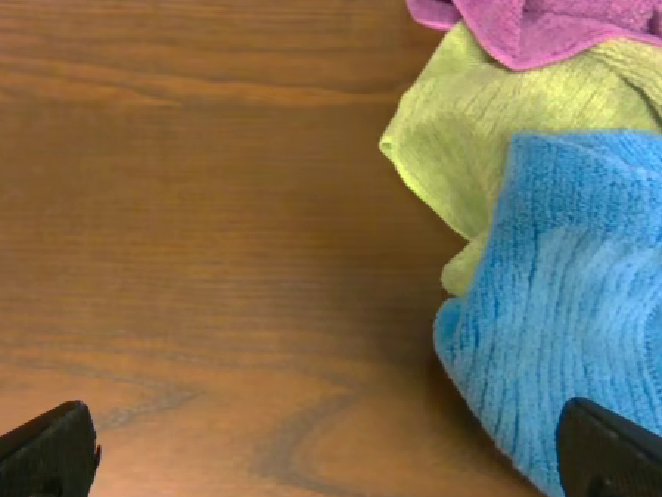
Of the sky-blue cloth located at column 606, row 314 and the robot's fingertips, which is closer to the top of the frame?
the sky-blue cloth located at column 606, row 314
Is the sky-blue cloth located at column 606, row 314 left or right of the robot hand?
right
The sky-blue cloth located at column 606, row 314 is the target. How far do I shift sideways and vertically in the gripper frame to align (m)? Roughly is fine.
0.14m right, 0.05m down
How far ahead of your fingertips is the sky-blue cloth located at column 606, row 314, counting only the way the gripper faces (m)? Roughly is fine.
roughly 0.13m
